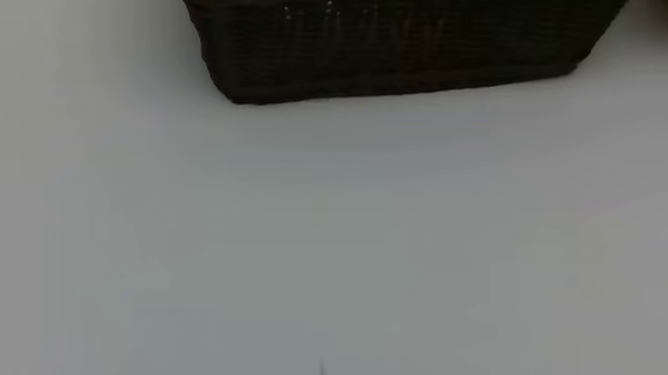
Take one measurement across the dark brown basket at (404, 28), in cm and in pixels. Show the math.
Real size ≈ 24.2 cm
Edge pixels: (191, 16), (614, 16)
Apparent size = 614 - 191 = 423 px
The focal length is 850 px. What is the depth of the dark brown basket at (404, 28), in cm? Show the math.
Depth = focal length · real size / apparent size = 850 · 24.2 / 423 = 48.6 cm
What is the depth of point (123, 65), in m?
0.55
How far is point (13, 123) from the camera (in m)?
0.52
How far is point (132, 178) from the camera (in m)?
0.49
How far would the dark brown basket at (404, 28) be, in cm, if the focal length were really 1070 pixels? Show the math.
Depth = focal length · real size / apparent size = 1070 · 24.2 / 423 = 61.2 cm
